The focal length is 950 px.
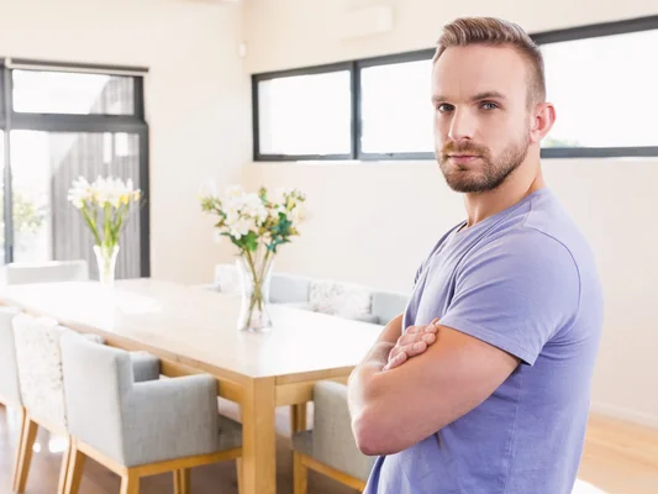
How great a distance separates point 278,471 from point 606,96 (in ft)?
9.40

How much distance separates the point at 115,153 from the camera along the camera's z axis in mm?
7746

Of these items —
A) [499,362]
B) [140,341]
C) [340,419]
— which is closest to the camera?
[499,362]

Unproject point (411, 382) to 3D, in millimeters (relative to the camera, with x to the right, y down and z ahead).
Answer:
(104, 170, 1194)

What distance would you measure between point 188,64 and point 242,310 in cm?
441

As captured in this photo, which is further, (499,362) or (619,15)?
(619,15)

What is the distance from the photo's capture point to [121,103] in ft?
25.5

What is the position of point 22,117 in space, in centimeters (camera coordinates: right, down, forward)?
(-234, -98, 726)

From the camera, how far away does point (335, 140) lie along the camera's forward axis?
754cm

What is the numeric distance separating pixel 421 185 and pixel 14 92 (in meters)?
3.20

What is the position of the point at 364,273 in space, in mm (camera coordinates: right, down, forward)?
(267, 198, 7089)

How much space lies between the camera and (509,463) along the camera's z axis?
1.20 m

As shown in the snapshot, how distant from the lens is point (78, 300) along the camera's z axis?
4.98 metres

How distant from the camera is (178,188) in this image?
799 centimetres

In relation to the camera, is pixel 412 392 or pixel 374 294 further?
pixel 374 294

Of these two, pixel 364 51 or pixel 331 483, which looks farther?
pixel 364 51

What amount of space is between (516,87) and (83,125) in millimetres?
6721

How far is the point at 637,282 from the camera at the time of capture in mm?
5204

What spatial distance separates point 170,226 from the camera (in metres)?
7.98

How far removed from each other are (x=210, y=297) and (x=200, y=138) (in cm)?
326

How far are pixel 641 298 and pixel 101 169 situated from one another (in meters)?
4.45

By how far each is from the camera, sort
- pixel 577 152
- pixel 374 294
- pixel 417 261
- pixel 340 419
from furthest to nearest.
1. pixel 417 261
2. pixel 577 152
3. pixel 374 294
4. pixel 340 419

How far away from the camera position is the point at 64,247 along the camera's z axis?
756 centimetres
